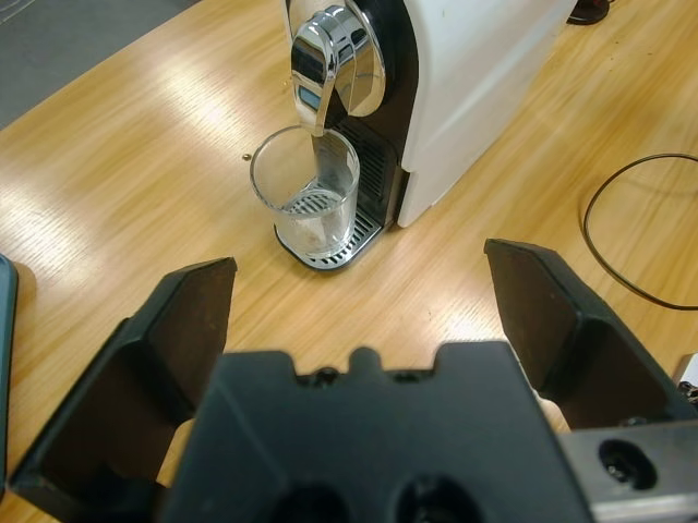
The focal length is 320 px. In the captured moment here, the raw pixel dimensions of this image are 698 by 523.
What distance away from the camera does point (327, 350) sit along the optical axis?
285 millimetres

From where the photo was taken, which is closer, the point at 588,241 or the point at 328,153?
the point at 328,153

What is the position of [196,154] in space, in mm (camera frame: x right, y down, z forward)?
(-170, -137, 345)

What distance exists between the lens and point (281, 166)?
0.795ft

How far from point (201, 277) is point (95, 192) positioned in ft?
1.084

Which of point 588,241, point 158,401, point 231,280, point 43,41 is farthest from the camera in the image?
point 43,41

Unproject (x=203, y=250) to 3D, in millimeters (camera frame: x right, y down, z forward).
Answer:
(-147, -31, 311)

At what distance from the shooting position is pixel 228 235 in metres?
0.316

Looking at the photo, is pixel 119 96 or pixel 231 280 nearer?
pixel 231 280

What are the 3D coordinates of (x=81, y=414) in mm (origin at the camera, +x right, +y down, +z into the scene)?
(-52, 25, 60)

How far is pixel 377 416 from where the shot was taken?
48mm

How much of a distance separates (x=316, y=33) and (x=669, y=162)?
428 mm

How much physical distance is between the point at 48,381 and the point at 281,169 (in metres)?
0.268

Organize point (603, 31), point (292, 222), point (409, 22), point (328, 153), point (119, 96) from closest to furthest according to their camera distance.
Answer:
point (409, 22) < point (292, 222) < point (328, 153) < point (119, 96) < point (603, 31)

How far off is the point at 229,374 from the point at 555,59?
0.534m

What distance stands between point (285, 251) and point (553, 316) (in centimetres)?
26.2

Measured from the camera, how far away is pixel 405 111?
0.177 meters

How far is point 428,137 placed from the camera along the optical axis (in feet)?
0.649

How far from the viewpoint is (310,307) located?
29.6 cm

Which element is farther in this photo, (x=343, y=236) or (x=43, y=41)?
(x=43, y=41)

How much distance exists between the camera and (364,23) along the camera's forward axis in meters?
0.146

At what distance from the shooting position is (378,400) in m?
0.051

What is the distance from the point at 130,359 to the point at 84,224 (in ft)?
1.098
